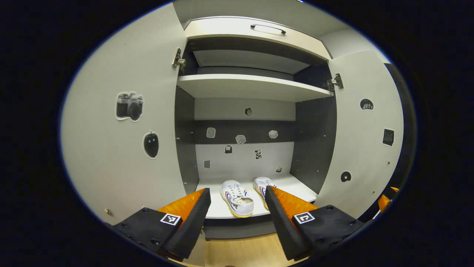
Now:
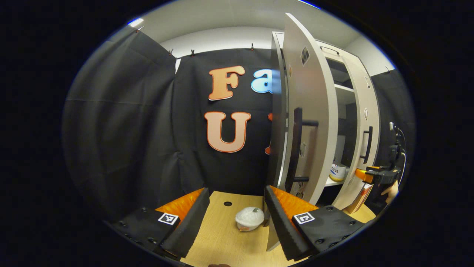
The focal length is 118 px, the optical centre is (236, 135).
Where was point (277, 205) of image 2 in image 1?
on the gripper
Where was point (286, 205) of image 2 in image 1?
on the gripper
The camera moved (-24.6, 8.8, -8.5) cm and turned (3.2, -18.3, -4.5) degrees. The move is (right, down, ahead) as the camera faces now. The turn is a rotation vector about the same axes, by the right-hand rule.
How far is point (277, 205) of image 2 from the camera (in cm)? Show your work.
In image 1: it moves with the camera, so can't triangulate
Depth by eye ≈ 9.0 cm
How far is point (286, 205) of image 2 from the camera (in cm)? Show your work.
In image 1: it moves with the camera, so can't triangulate
Depth by eye ≈ 8.6 cm
